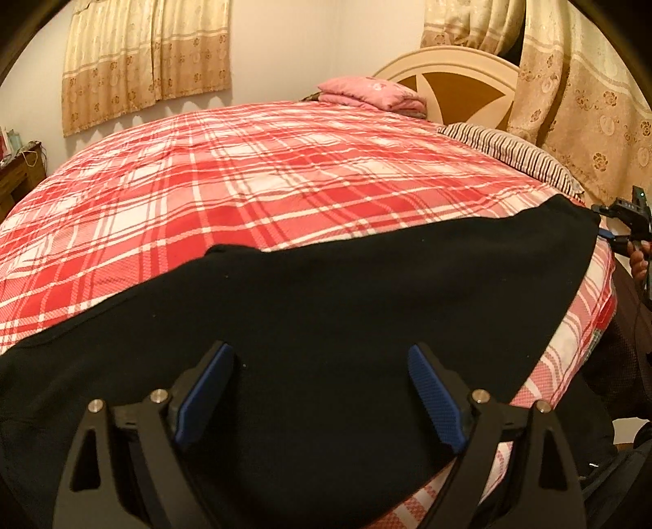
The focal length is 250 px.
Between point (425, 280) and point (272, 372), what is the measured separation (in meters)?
0.110

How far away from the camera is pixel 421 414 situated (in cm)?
9.6

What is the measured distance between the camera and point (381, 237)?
0.579 feet

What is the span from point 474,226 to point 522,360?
13.9 cm

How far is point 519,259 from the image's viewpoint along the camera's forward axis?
0.178 metres

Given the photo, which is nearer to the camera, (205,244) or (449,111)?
(205,244)

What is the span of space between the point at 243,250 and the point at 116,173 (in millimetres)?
389

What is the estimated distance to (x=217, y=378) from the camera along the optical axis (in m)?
0.088

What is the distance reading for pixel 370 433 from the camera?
0.091 m

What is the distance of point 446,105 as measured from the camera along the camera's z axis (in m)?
0.990

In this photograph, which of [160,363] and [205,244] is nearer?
[160,363]

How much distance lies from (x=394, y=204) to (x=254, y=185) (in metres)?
0.152

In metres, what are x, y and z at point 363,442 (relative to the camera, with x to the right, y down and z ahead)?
(0.019, 0.071, 0.088)

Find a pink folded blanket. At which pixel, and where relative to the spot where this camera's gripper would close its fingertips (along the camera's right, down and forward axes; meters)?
(371, 92), offset (0.268, -0.961, 0.842)

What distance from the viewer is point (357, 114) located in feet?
2.614

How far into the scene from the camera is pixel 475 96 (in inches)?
31.76

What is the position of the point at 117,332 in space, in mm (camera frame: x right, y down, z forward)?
(-106, 29, 98)

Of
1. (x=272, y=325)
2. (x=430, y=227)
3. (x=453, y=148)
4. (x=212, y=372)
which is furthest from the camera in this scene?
(x=453, y=148)

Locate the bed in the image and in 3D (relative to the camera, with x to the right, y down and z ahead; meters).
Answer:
(253, 179), at (-0.075, -0.113, 0.266)

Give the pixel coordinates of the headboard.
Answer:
(448, 81)
